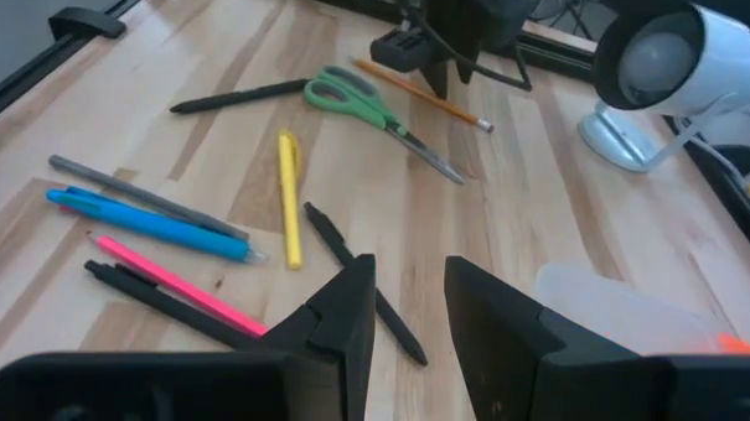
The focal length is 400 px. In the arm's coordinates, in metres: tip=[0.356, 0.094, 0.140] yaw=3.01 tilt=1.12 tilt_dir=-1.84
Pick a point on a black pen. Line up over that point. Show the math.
Black pen: pixel (329, 233)
Where the gripper would land: (313, 419)
Gap right in the picture ~ -0.002 m
Gap up in the picture ~ 0.124 m
Picture right, in the arm's axes = (cos(yaw), sin(yaw)) = (cos(3.01), sin(3.01)) = (-0.991, 0.131)
Picture up, in the arm's axes = (-sin(yaw), cos(yaw)) = (-0.131, -0.991)
Move = gap right * picture right + gap up * picture up = -0.002 * (-0.991, 0.131) + 0.124 * (-0.131, -0.991) = (-0.014, -0.123) m
Goal = tip + move = (0.356, 0.094) + (-0.014, -0.123) = (0.342, -0.029) m
Distance to move = sqrt((-0.014)**2 + (-0.123)**2) = 0.124 m
Lined up before moving (within 0.02 m)? 0.124 >= 0.02, so no
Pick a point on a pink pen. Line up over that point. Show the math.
Pink pen: pixel (200, 297)
Where the gripper would land: (313, 419)
Gap right in the picture ~ -0.077 m
Gap up in the picture ~ 0.060 m
Picture right, in the arm's axes = (cos(yaw), sin(yaw)) = (cos(3.01), sin(3.01)) = (-0.991, 0.131)
Picture up, in the arm's axes = (-sin(yaw), cos(yaw)) = (-0.131, -0.991)
Move = gap right * picture right + gap up * picture up = -0.077 * (-0.991, 0.131) + 0.060 * (-0.131, -0.991) = (0.068, -0.070) m
Goal = tip + move = (0.356, 0.094) + (0.068, -0.070) = (0.424, 0.024) m
Distance to move = sqrt(0.068**2 + (-0.070)**2) = 0.098 m
Lined up before moving (within 0.02 m)? 0.098 >= 0.02, so no
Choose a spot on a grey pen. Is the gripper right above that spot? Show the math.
Grey pen: pixel (65, 165)
Where the gripper would land: (313, 419)
Gap right in the picture ~ -0.192 m
Gap up in the picture ~ 0.147 m
Picture right, in the arm's axes = (cos(yaw), sin(yaw)) = (cos(3.01), sin(3.01)) = (-0.991, 0.131)
Picture up, in the arm's axes = (-sin(yaw), cos(yaw)) = (-0.131, -0.991)
Move = gap right * picture right + gap up * picture up = -0.192 * (-0.991, 0.131) + 0.147 * (-0.131, -0.991) = (0.171, -0.171) m
Goal = tip + move = (0.356, 0.094) + (0.171, -0.171) = (0.527, -0.077) m
Distance to move = sqrt(0.171**2 + (-0.171)**2) = 0.242 m
Lined up (within 0.02 m)? 0.242 >= 0.02, so no
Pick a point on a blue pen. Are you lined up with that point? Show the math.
Blue pen: pixel (92, 204)
Where the gripper would land: (313, 419)
Gap right in the picture ~ -0.158 m
Gap up in the picture ~ 0.111 m
Picture right, in the arm's axes = (cos(yaw), sin(yaw)) = (cos(3.01), sin(3.01)) = (-0.991, 0.131)
Picture up, in the arm's axes = (-sin(yaw), cos(yaw)) = (-0.131, -0.991)
Move = gap right * picture right + gap up * picture up = -0.158 * (-0.991, 0.131) + 0.111 * (-0.131, -0.991) = (0.142, -0.131) m
Goal = tip + move = (0.356, 0.094) + (0.142, -0.131) = (0.498, -0.037) m
Distance to move = sqrt(0.142**2 + (-0.131)**2) = 0.193 m
Lined up (within 0.02 m)? 0.193 >= 0.02, so no
